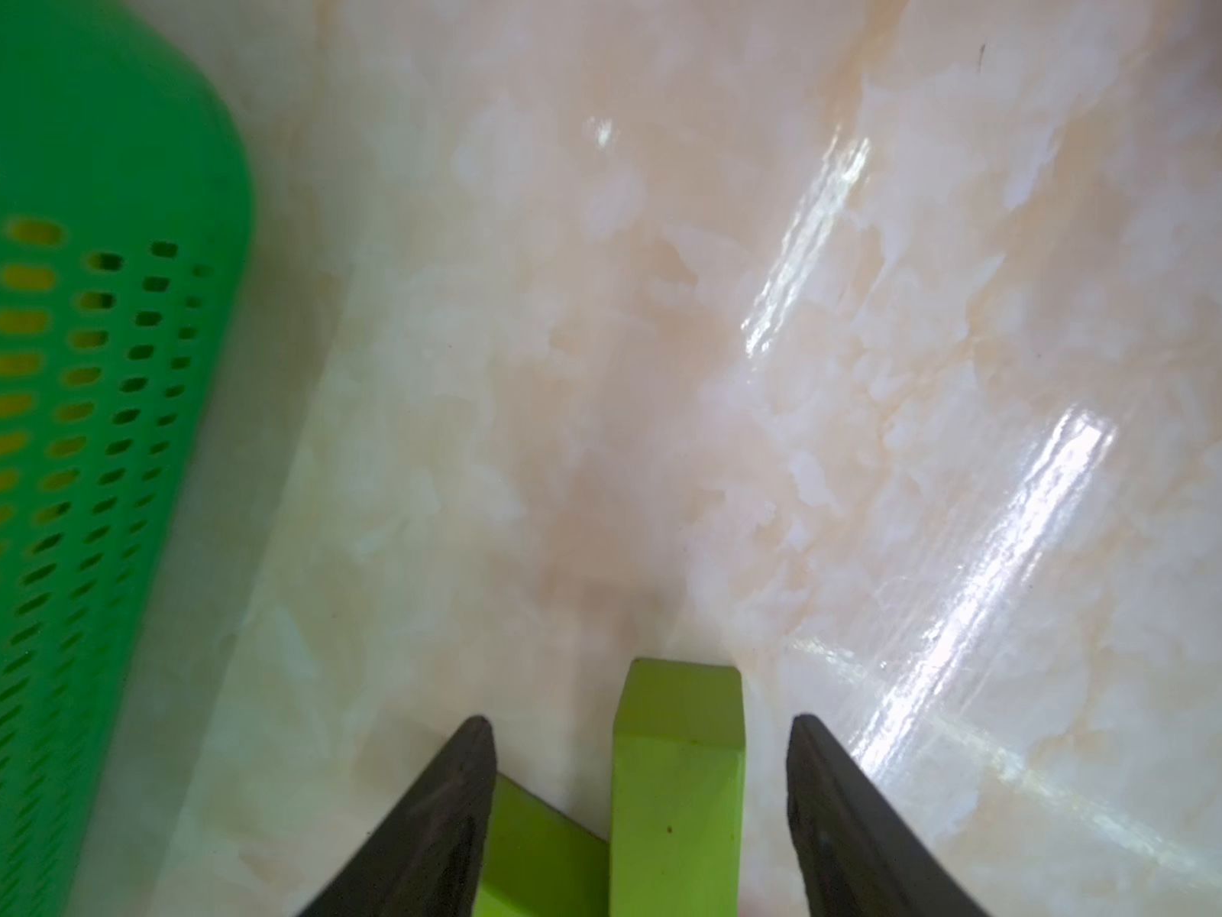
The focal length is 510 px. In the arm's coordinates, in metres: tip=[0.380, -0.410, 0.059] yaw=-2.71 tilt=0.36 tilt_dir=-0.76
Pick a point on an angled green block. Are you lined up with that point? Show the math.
Angled green block: at (677, 785)
Spot straight below the gripper: (667, 627)
Gap right in the picture ≈ 0.005 m
Gap up in the picture ≈ -0.021 m
Picture right, in the arm's axes = (cos(yaw), sin(yaw)) = (cos(-2.71), sin(-2.71)) = (-0.908, -0.418)
Picture up, in the arm's axes = (-sin(yaw), cos(yaw)) = (0.418, -0.908)
Move = gap right × picture right + gap up × picture up = 0.005 × (-0.908, -0.418) + (-0.021) × (0.418, -0.908) = (-0.013, 0.017) m
Target = tip + move = (0.380, -0.410) + (-0.013, 0.017) = (0.367, -0.393) m
Distance to move = √((-0.013)² + 0.017²) = 0.021 m
Lined up (within 0.02 m)? 0.021 ≥ 0.02, so no
